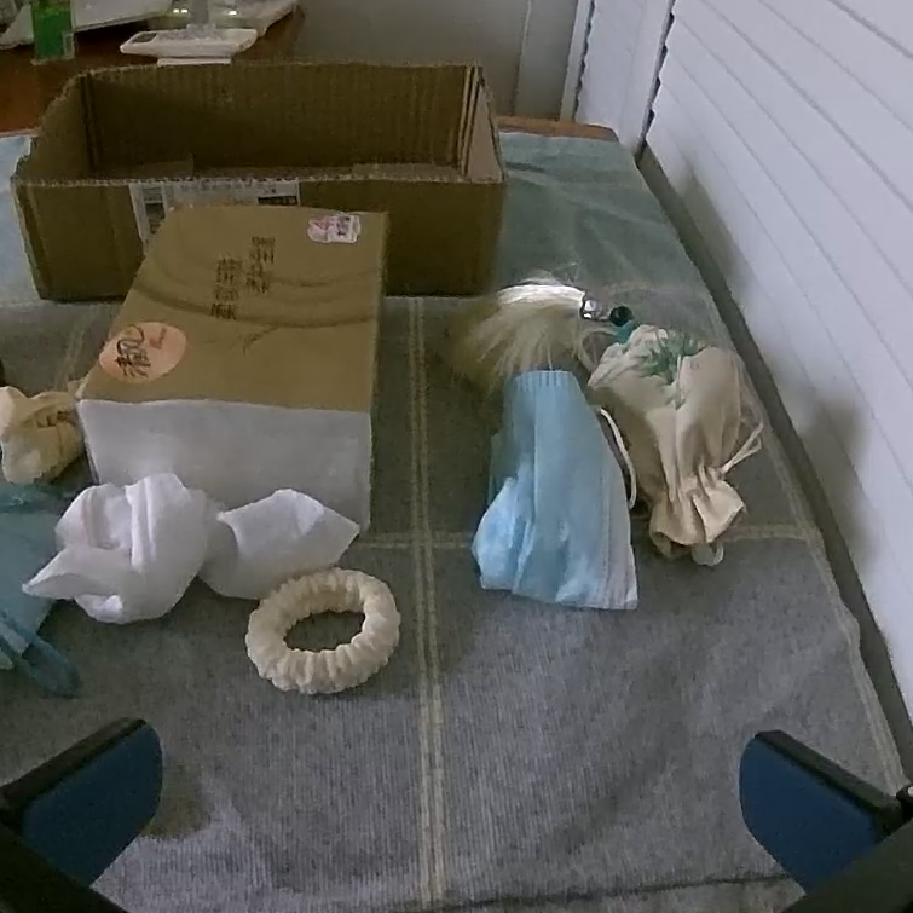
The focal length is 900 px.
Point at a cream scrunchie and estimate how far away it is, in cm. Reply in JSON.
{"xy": [324, 616], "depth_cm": 29.0}
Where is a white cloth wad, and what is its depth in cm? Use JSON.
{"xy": [146, 547], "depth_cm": 25.9}
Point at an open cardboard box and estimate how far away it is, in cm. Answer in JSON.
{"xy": [267, 142], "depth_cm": 47.2}
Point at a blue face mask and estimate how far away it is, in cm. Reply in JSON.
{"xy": [558, 498], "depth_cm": 28.7}
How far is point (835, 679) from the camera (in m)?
0.285
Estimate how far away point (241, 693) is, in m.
0.267
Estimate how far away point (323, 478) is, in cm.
28.8
